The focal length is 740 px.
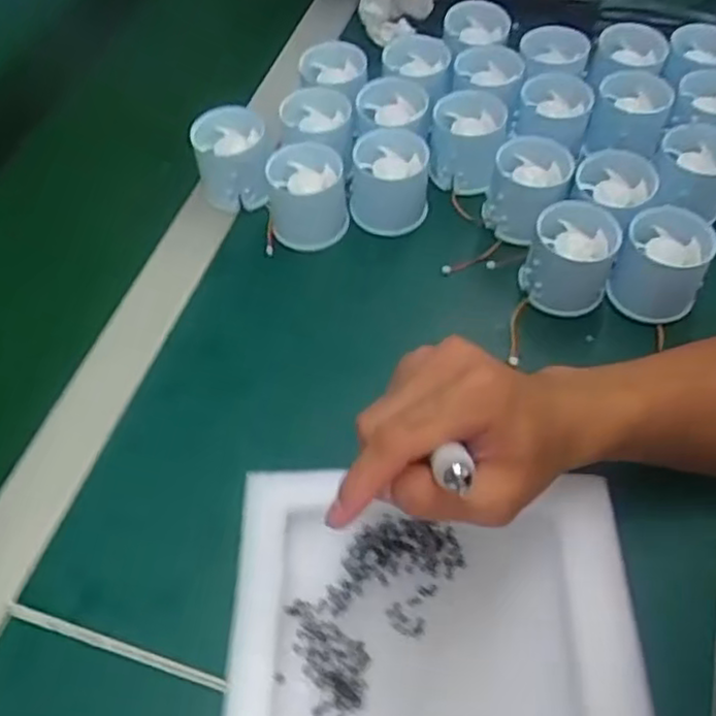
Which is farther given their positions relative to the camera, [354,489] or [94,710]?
[94,710]

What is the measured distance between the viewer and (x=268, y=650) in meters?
0.35

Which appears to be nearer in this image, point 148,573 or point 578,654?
point 578,654

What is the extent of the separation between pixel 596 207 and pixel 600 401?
0.16 meters

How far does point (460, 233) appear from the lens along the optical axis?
51.3cm

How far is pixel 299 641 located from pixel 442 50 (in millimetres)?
427

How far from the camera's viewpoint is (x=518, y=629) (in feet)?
1.16

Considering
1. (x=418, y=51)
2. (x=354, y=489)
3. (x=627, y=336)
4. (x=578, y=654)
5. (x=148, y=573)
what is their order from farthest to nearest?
1. (x=418, y=51)
2. (x=627, y=336)
3. (x=148, y=573)
4. (x=578, y=654)
5. (x=354, y=489)

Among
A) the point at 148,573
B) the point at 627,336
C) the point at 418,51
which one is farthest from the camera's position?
the point at 418,51

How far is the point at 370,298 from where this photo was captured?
49.6cm

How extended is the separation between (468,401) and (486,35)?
0.38 metres

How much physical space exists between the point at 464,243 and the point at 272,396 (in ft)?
0.56

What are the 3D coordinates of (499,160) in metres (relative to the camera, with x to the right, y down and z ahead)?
(0.093, -0.129, 0.481)

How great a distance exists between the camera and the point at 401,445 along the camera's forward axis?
286 mm

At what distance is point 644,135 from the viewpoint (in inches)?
19.85

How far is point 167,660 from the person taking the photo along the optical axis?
36.6 cm

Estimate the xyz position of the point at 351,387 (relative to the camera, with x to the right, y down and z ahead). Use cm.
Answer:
(-0.4, 1.9, 46.7)

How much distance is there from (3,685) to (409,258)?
34.4cm

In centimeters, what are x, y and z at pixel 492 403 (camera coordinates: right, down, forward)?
(5.4, 1.8, 29.3)

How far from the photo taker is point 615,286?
0.47 meters

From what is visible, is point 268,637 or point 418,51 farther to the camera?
point 418,51

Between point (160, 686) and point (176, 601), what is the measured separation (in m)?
0.04

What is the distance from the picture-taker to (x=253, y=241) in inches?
20.25
